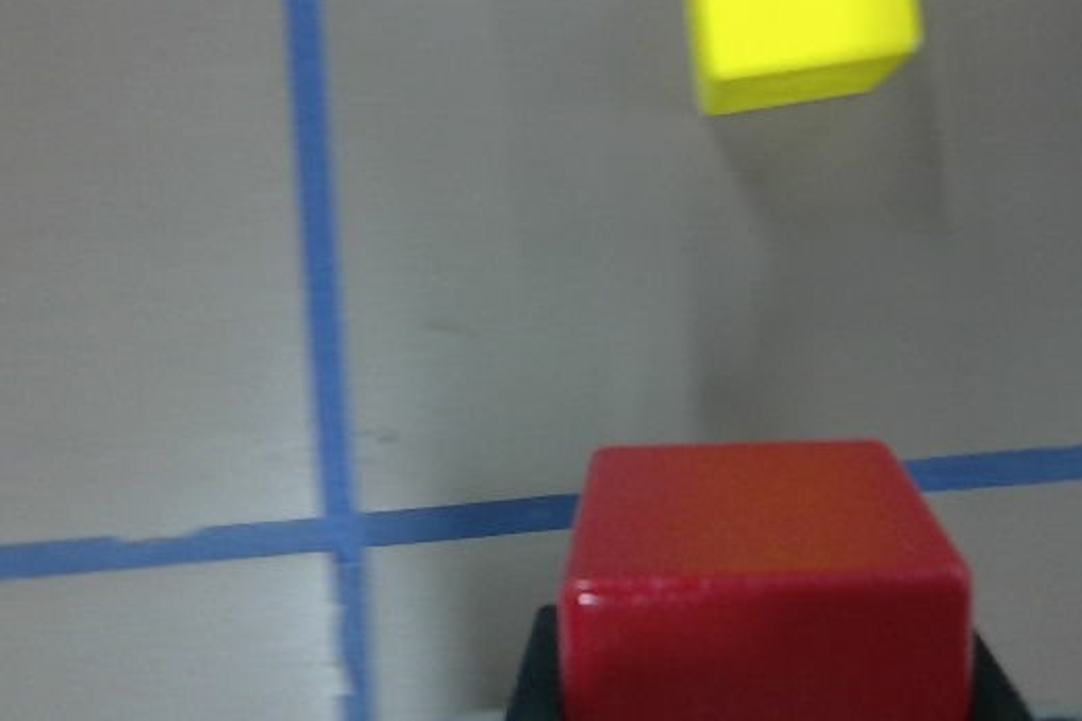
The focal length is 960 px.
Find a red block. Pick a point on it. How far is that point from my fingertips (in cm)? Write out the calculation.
Where the fingertips would meet: pixel (744, 654), depth ≈ 16.0 cm
Red block: pixel (769, 638), depth ≈ 11.7 cm
Forward = object depth - fingertip depth = 11.7 - 16.0 = -4.3 cm
Right of the fingertips ≈ 0.0 cm
Down from the fingertips ≈ -1.7 cm
Distance = sqrt(forward^2 + right^2 + down^2) = sqrt((-4.3)^2 + 0.0^2 + (-1.7)^2) = 4.6 cm
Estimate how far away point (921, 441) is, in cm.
27.5
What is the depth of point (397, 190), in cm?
27.2
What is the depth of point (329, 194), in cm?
27.2
